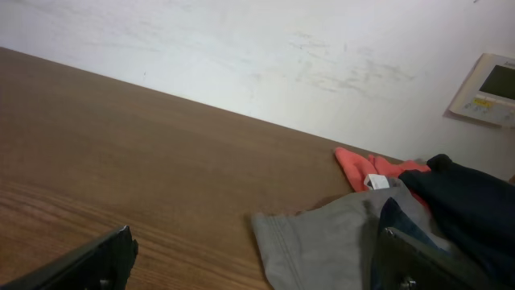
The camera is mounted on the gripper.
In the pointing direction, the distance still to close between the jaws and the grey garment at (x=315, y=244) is 17.2 centimeters.
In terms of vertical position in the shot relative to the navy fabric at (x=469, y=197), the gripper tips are further down.
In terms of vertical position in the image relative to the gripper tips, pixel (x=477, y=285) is further down.
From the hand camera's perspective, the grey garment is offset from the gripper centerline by 17.6 centimeters down.
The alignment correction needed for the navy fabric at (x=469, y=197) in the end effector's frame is 30.1 centimeters to the right and 14.9 centimeters down.
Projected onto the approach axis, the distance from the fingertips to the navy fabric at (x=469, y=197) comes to 23.2 centimeters.
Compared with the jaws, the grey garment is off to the right.
